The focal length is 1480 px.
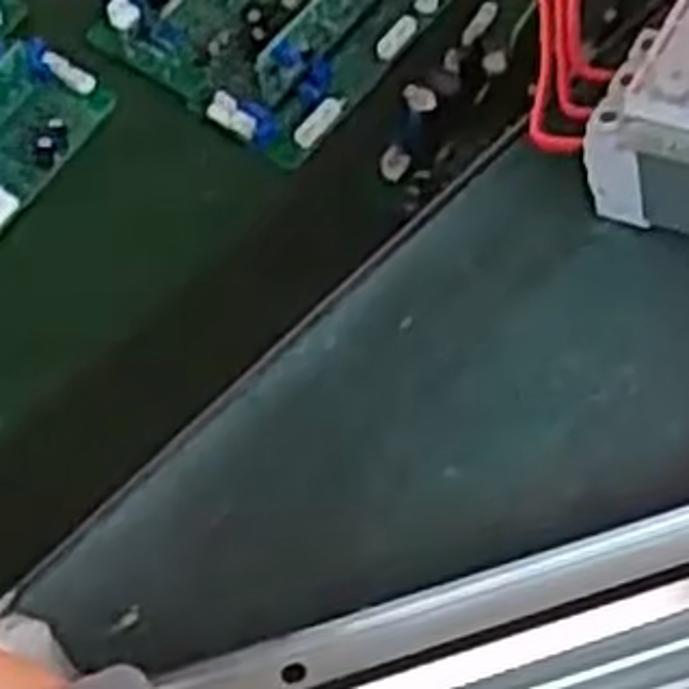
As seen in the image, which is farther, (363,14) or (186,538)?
(363,14)

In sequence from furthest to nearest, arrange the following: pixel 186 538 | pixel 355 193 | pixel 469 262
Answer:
pixel 355 193
pixel 469 262
pixel 186 538

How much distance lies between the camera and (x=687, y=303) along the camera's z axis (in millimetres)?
527

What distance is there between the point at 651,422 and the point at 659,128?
0.10 meters

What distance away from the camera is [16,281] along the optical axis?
2.045ft

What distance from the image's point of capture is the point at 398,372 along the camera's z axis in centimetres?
51.1

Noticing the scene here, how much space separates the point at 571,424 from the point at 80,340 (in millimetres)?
214

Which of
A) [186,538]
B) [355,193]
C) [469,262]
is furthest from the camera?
[355,193]

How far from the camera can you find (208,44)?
2.169 feet

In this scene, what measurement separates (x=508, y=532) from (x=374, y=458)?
52mm

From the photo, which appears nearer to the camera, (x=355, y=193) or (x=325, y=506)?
(x=325, y=506)

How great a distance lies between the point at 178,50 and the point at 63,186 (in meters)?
0.08

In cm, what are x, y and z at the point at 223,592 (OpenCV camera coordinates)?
(-3.9, 8.1, 48.2)

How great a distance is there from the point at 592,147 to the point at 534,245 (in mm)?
45

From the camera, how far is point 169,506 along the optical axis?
495mm

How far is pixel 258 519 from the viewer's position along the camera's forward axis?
49.4cm

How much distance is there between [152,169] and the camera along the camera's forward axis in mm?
642

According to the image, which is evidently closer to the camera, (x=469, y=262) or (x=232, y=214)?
(x=469, y=262)

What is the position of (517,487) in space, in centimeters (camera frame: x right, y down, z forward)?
(5.8, 4.8, 49.5)

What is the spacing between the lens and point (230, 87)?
2.146 feet

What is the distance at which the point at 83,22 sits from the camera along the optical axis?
684 mm

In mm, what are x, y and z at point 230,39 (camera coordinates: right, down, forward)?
(-50, -133, 663)

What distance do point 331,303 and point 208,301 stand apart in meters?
0.11
